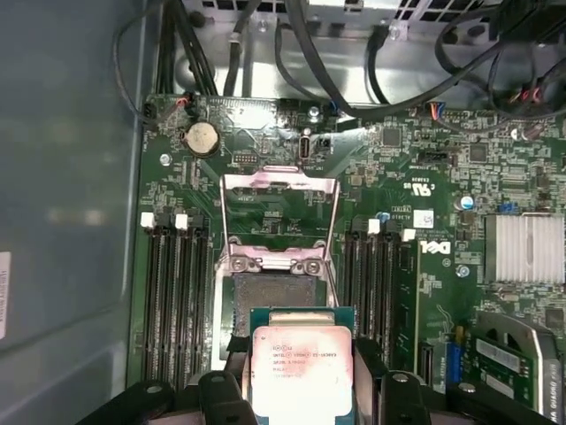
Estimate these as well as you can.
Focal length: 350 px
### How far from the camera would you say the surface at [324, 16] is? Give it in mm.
about 158 millimeters

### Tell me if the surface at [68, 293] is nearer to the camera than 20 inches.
yep

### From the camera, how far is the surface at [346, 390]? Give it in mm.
about 149 millimeters

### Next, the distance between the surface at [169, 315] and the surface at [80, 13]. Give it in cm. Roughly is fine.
about 17 centimeters

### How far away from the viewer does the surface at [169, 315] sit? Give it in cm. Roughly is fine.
about 22 centimeters

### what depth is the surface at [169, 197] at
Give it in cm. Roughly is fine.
about 23 centimeters

